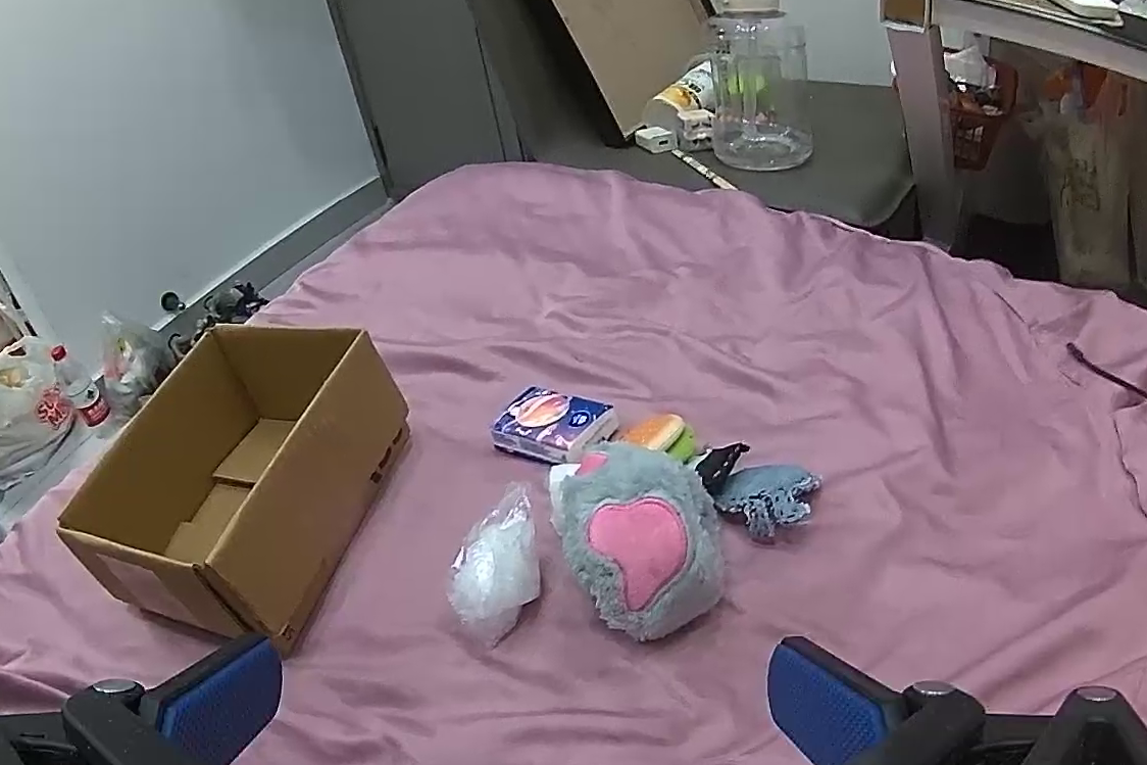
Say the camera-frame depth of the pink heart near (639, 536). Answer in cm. The pink heart near (639, 536) has a depth from the camera of 33.1 centimeters.
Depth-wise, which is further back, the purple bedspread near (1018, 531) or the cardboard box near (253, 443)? Out of the purple bedspread near (1018, 531) and the cardboard box near (253, 443), the one further from the camera is the cardboard box.
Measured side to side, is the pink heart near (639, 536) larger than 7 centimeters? No
